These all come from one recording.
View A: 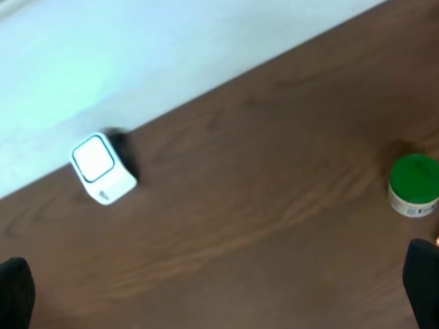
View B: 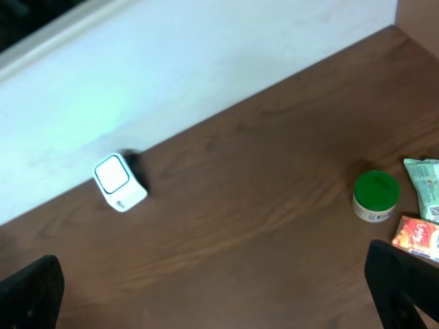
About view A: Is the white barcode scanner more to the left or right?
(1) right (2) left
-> (2)
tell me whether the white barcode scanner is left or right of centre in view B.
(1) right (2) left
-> (2)
